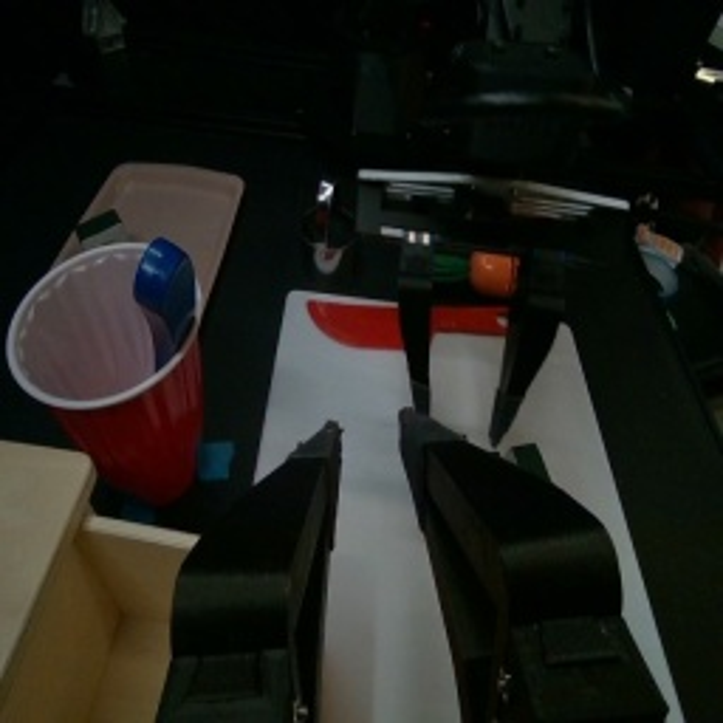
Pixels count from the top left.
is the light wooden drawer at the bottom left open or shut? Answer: open
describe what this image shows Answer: A dim wrist-camera view of black gripper fingers over a white board on a dark table, with a second gripper facing them and several household items around.
How far back is pixel (518, 396) relative to pixel (213, 591), as seen by the camera? A rough figure will do. Answer: 8 in.
Depth reading at pixel (193, 563)? A rough figure will do. Answer: 3 in.
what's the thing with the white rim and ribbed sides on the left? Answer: It's a red plastic cup with a white inside.
